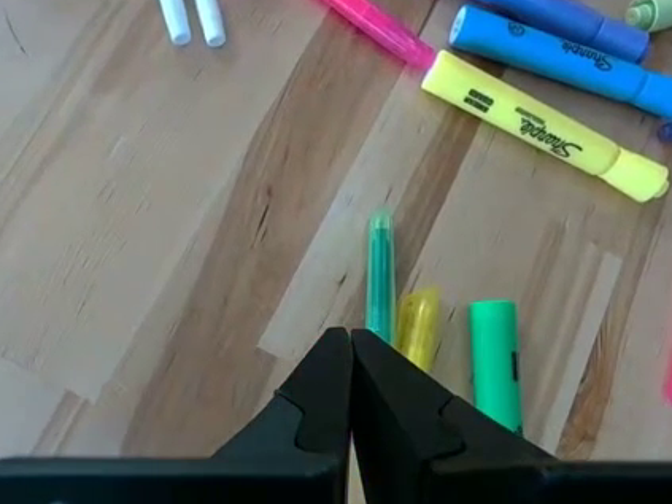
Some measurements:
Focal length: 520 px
Relative to the camera, the green pen seen at column 380, row 271 sits at a depth of 0.215 meters.
Relative to the camera, the green highlighter seen at column 493, row 358 sits at a depth of 0.211 meters.
Relative to the camera, the surface at column 353, row 317 sits at a depth of 0.214 meters.
Relative to the camera, the yellow pen seen at column 418, row 321 sits at a depth of 0.214 meters.
Relative to the camera, the surface at column 397, row 360 sits at a depth of 0.090 meters.
Relative to the camera, the surface at column 173, row 417 sits at a depth of 0.192 meters.
Between the surface at column 72, row 124 and the green highlighter seen at column 493, row 358, the distance is 0.198 meters.
The distance from the camera to the surface at column 143, row 412 is 0.190 meters.
